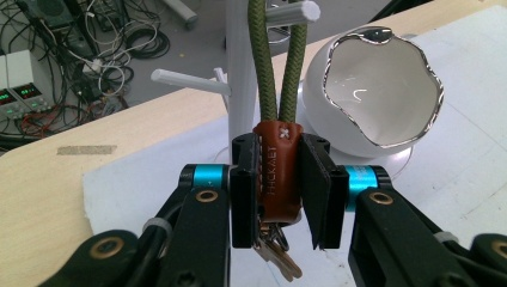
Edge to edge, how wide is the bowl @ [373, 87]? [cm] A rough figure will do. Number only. 14
